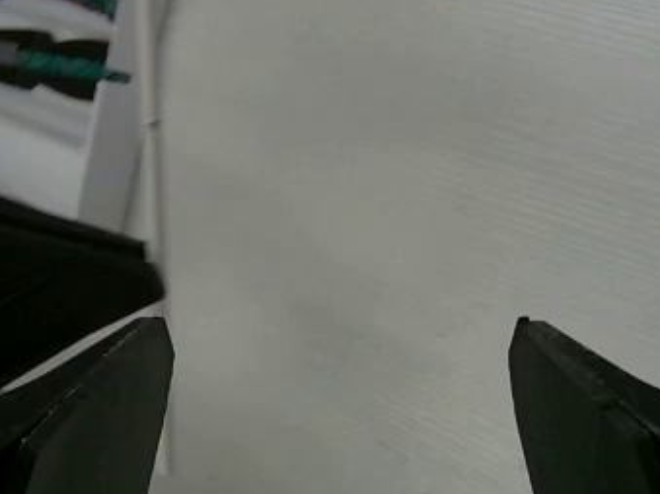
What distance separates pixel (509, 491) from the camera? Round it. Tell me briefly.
The camera is separated from pixel (509, 491) by 15 in.

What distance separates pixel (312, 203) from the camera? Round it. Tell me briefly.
The camera is separated from pixel (312, 203) by 18 in.

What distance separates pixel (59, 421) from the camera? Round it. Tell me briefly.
The camera is separated from pixel (59, 421) by 4 in.

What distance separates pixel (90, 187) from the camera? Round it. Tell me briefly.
The camera is separated from pixel (90, 187) by 19 in.

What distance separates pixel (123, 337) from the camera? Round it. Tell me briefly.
The camera is separated from pixel (123, 337) by 5 in.

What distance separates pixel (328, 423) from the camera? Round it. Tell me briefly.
The camera is separated from pixel (328, 423) by 18 in.

